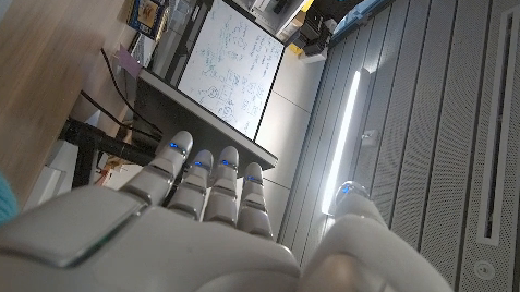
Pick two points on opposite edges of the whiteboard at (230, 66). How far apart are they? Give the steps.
Real span ~ 73.0 cm
Edge pixels: (193, 51), (271, 83)
Span in pixels = sqrt((271 - 193)**2 + (83 - 51)**2) = 84 px
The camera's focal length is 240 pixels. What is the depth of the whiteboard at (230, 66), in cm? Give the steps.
Distance from the camera = focal length * real span / span in pixels = 240 * 73.0 / 84 = 208.6 cm
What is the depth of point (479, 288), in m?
1.061
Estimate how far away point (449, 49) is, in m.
1.581
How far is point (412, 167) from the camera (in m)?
1.523
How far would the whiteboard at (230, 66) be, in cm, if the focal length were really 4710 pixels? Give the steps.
Distance from the camera = focal length * real span / span in pixels = 4710 * 73.0 / 84 = 4093.2 cm
